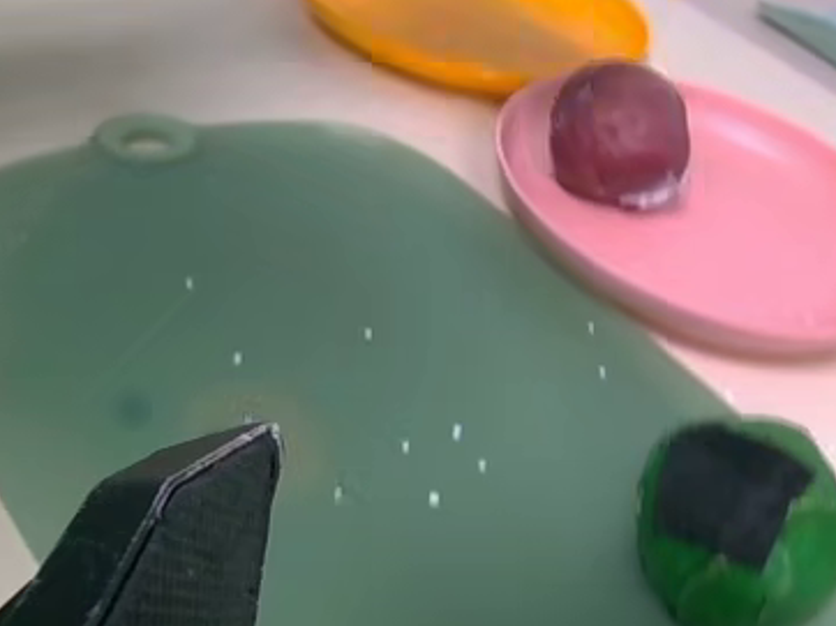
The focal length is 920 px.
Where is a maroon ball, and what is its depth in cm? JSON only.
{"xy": [620, 118], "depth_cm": 36.8}
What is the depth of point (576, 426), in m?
0.290
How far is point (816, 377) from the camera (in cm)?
34.7
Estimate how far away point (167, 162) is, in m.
0.339
